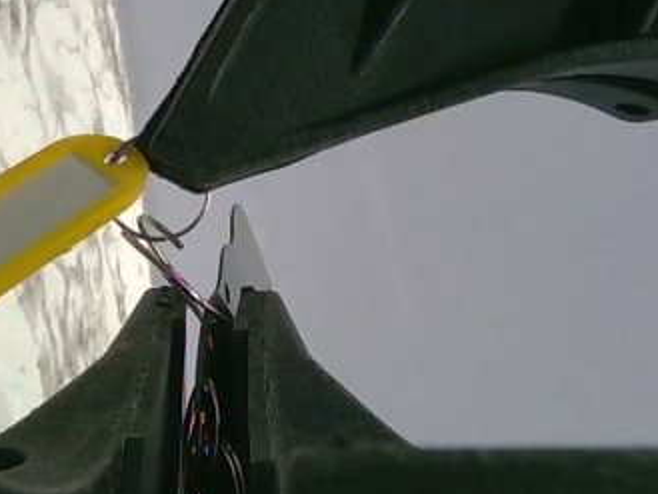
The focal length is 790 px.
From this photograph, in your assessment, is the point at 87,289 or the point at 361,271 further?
the point at 361,271

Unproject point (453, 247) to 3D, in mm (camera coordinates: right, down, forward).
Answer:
(113, -1, 738)

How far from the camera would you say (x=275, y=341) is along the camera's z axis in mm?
112

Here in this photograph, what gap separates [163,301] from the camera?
132 millimetres

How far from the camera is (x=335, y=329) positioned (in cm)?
74.8

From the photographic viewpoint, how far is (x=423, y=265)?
740mm

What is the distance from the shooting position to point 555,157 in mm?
730

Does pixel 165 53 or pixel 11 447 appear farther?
pixel 165 53

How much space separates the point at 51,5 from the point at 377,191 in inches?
13.56

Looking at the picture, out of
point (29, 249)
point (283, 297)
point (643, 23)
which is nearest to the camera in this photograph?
point (29, 249)

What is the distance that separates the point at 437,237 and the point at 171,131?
24.71 inches

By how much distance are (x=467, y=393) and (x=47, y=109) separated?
438 mm

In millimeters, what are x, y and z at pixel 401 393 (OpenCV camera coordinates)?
(64, 132, 728)

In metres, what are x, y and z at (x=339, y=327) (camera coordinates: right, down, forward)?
(0.008, 0.075, 0.747)

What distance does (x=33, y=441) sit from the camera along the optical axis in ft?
0.252

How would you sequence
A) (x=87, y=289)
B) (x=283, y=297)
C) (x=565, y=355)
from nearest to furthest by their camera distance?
(x=87, y=289) → (x=565, y=355) → (x=283, y=297)

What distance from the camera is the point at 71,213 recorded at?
4.79 inches

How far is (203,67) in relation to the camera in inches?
4.92

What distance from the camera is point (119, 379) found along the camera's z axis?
0.096 meters

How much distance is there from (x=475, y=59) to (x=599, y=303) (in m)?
0.612

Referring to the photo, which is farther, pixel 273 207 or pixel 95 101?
pixel 273 207

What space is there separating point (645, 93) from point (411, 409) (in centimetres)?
58.3

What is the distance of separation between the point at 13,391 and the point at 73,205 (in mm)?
422
